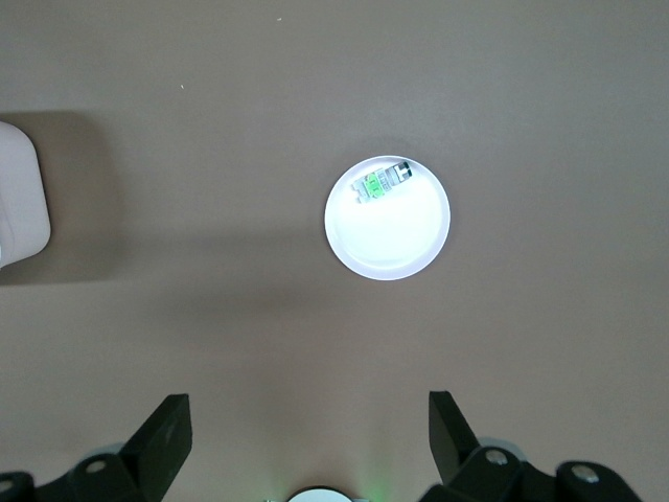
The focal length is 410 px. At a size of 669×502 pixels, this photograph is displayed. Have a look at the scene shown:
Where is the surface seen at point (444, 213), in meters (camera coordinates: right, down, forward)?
(0.160, -0.057, 0.599)

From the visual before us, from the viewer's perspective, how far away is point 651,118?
577 millimetres

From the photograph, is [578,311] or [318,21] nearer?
[318,21]

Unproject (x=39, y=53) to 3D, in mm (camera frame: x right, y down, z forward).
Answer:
(-421, -281, 568)

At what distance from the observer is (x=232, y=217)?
0.612m

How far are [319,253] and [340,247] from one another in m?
0.035

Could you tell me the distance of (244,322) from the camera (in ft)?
2.116

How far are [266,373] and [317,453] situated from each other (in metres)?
0.170

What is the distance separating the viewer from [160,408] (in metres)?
0.137

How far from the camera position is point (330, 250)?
62.1 cm

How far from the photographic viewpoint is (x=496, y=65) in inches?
22.29

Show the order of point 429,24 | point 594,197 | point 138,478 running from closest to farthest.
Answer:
1. point 138,478
2. point 429,24
3. point 594,197

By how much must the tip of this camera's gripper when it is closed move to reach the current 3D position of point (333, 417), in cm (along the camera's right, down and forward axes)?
(0.6, 21.7, 51.3)

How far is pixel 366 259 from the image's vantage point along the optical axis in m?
0.621

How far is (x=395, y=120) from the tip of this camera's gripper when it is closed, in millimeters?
497

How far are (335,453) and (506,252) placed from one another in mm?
439

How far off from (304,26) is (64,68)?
348mm

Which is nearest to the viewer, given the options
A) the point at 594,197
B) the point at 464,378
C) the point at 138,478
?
the point at 138,478

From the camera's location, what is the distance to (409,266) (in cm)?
61.6

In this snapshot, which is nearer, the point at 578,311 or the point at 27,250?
the point at 27,250

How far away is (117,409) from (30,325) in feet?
0.639

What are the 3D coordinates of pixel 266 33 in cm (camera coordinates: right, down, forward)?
(-9.9, -30.5, 56.0)

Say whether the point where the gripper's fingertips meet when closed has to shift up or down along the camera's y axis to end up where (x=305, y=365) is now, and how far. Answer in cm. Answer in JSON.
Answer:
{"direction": "down", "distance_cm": 12.4}

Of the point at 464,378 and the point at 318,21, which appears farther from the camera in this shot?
the point at 464,378

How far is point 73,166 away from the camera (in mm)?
598

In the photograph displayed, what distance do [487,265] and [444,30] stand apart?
34.4 cm

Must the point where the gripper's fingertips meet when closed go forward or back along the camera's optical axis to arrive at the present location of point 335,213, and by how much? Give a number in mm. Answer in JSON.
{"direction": "forward", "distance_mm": 441}
